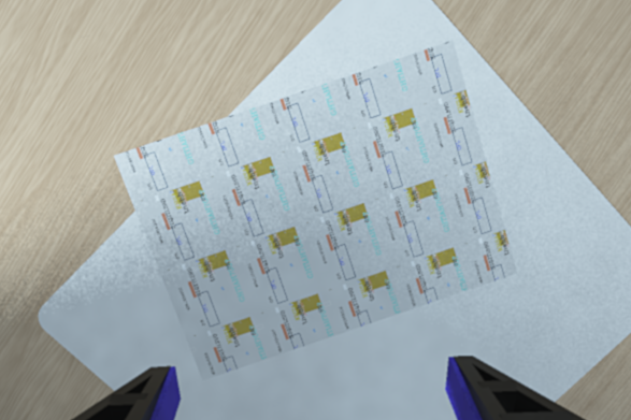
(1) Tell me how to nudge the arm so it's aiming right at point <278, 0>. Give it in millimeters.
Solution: 20 millimeters left, then 99 millimeters up
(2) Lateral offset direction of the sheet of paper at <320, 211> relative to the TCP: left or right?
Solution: Right
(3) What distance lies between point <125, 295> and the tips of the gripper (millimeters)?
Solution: 336 millimeters
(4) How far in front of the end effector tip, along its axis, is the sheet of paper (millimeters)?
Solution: 289 millimeters
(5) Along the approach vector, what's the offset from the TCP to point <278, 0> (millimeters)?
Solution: 334 millimeters
